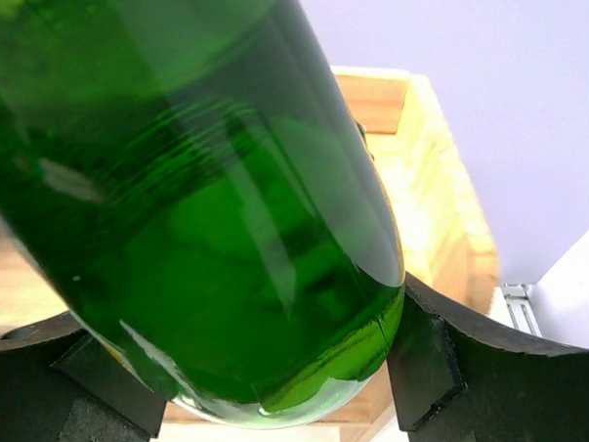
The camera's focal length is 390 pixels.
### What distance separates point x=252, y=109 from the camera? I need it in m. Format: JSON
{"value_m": 0.062}

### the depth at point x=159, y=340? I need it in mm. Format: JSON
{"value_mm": 70}

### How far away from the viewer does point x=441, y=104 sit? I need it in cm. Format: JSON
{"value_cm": 46.7}

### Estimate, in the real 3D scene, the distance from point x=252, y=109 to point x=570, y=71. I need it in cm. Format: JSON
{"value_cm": 50.8}

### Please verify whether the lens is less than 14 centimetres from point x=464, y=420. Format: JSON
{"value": true}

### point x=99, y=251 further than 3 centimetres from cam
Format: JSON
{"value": true}

